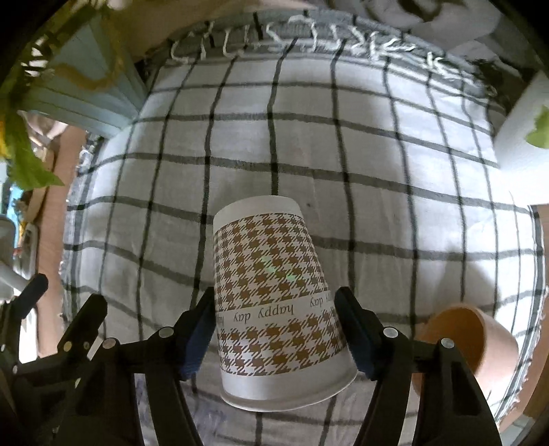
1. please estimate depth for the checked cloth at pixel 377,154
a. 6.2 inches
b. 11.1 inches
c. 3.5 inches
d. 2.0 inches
a
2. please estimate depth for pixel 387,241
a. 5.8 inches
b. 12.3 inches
a
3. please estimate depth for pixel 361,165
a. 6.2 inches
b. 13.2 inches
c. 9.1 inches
a
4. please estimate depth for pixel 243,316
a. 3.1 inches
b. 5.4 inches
a
